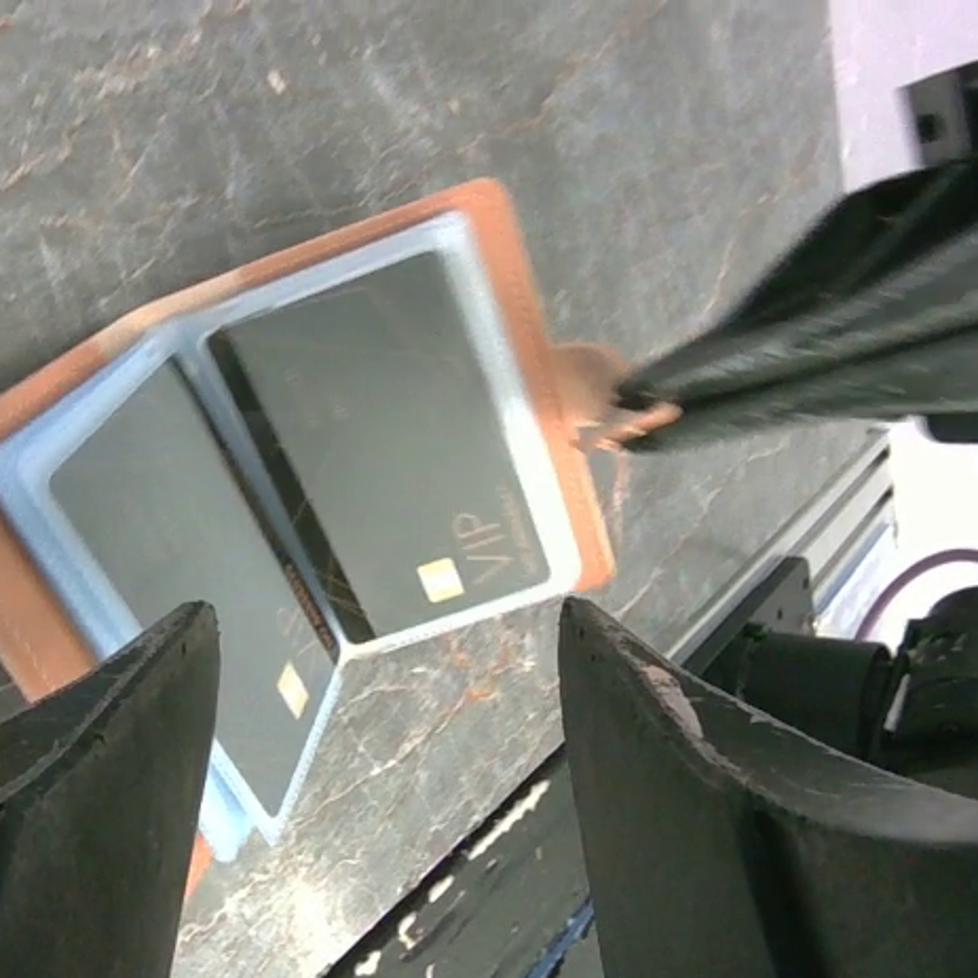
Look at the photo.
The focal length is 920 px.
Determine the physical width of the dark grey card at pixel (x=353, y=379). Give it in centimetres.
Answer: About 5.1 cm.
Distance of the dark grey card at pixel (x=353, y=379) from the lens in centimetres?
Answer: About 19.8 cm.
